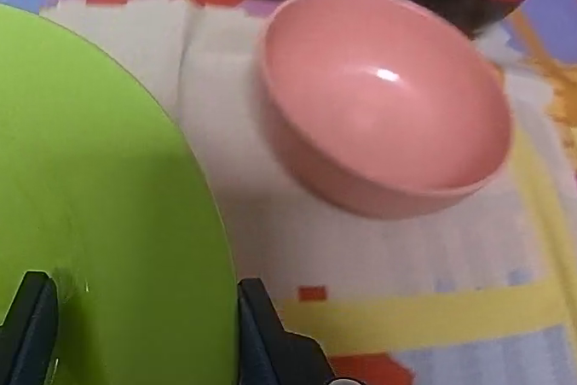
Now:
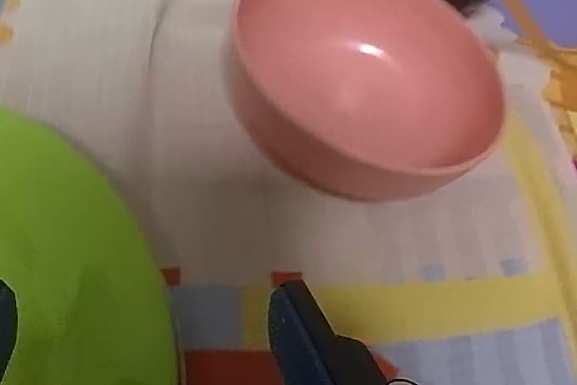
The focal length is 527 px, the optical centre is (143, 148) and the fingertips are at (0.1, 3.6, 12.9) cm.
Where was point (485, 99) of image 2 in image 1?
[492, 119]
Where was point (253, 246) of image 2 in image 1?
[279, 262]
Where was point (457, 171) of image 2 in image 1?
[468, 190]
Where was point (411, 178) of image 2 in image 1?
[425, 198]
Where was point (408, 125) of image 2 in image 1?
[421, 146]
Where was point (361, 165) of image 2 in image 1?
[378, 185]
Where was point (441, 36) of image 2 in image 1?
[450, 60]
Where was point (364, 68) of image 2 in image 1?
[380, 93]
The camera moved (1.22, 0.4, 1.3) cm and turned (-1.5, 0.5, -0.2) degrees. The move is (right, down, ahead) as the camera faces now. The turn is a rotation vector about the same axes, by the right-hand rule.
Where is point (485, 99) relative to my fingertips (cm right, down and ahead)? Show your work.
Match in image 1: (492, 119)
Lens distortion: too large to triangulate
Depth ≈ 20.1 cm
Right of the camera ≈ 15.5 cm
Down from the camera ≈ -2.2 cm
Offset = (right, down, depth) − fingertips = (15.5, -2.2, 20.1) − (0.1, 3.6, 12.9) = (15.4, -5.8, 7.2) cm
Is that point where the fingertips would close? no
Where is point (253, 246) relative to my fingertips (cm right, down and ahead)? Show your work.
Match in image 1: (279, 262)
Lens distortion: too large to triangulate
Depth ≈ 20.5 cm
Right of the camera = (x − centre x) × depth / focal length = (253 − 143) × 20.5 / 527 = 4.3 cm
Down from the camera = (y − centre y) × depth / focal length = (246 − 148) × 20.5 / 527 = 3.8 cm
Offset = (right, down, depth) − fingertips = (4.3, 3.8, 20.5) − (0.1, 3.6, 12.9) = (4.2, 0.2, 7.6) cm
Is that point where the fingertips would close? no
